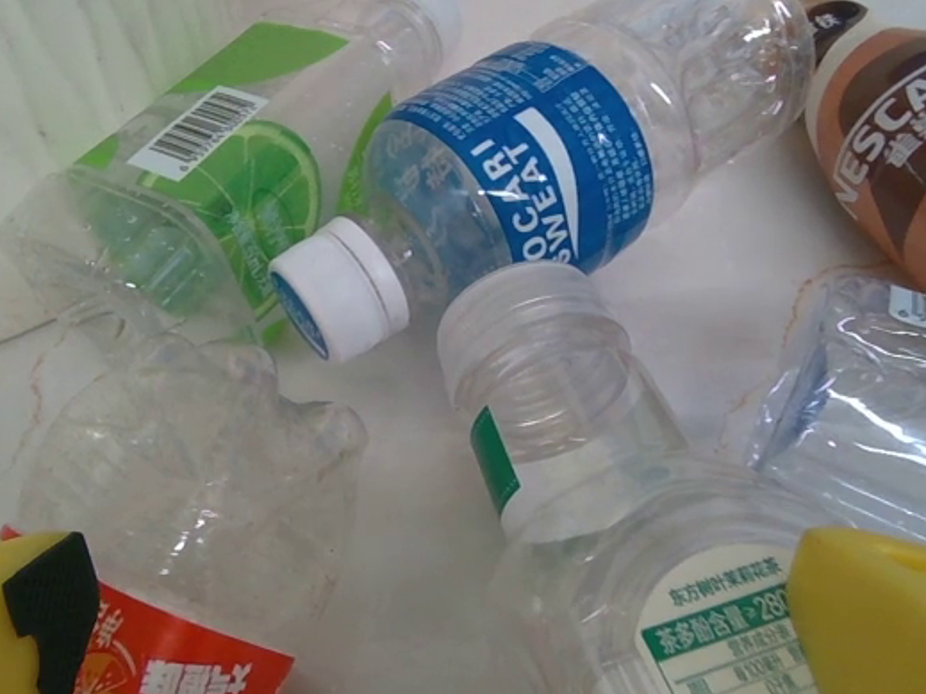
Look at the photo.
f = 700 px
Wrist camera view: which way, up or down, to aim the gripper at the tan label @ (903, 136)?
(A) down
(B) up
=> (B)
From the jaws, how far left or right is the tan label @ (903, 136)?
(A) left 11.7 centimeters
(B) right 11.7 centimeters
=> (B)
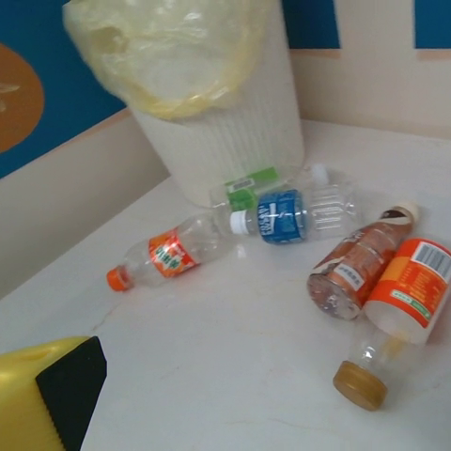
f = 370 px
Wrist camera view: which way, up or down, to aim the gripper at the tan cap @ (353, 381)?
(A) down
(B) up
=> (A)
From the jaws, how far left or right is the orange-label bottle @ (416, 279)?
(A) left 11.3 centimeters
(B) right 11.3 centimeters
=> (B)
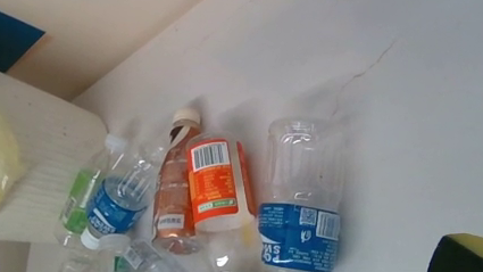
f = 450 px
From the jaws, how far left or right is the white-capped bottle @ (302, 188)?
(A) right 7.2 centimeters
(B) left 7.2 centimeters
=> (A)
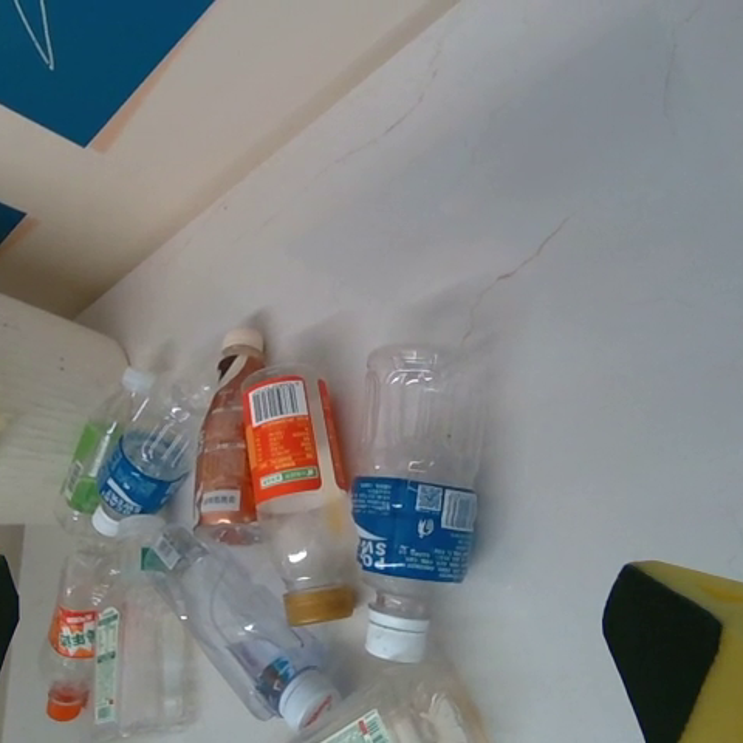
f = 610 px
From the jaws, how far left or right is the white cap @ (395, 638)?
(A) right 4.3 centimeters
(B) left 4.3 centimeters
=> (A)
